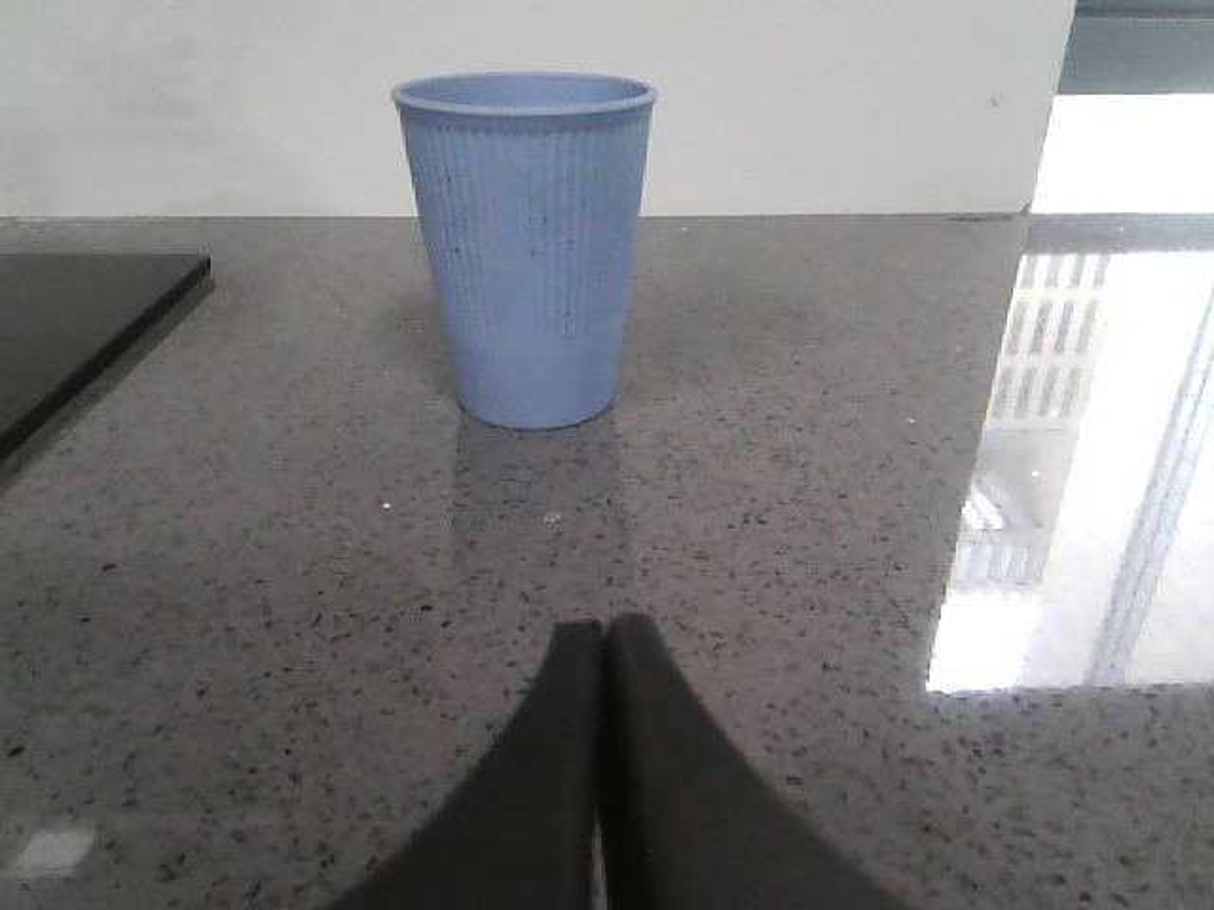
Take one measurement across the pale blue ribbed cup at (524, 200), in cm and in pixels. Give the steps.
Physical size ~ 12.7 cm
Edges: (524, 72), (524, 429)
Apparent size = 429 - 72 = 357 px
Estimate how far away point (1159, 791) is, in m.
0.190
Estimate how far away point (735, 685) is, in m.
0.214
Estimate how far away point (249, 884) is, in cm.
16.9
